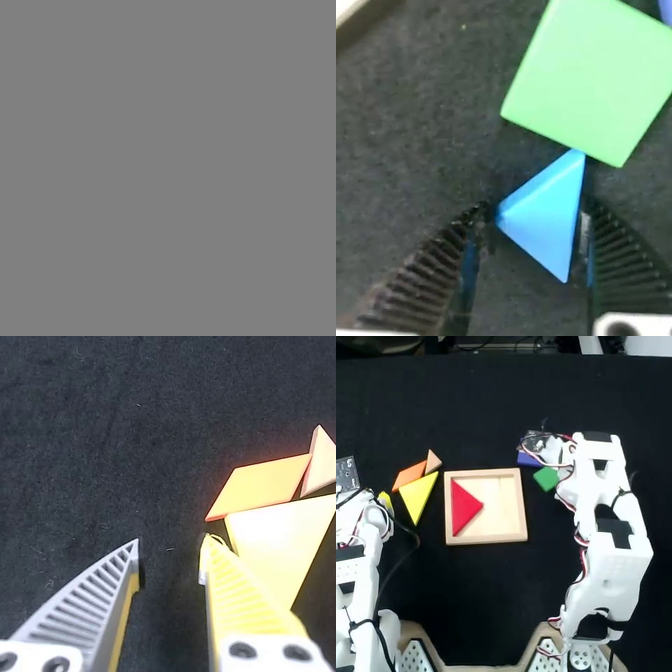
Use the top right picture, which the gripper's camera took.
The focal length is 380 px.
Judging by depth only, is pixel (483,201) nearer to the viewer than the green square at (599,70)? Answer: No
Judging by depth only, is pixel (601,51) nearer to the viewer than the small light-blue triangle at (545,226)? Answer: Yes
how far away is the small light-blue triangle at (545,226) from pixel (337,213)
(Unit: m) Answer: 0.069 meters
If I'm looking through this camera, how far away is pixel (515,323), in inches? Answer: 6.0 inches
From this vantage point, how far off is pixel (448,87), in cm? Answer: 10.5 centimeters
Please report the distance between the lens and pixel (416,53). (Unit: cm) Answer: 10.1 centimeters
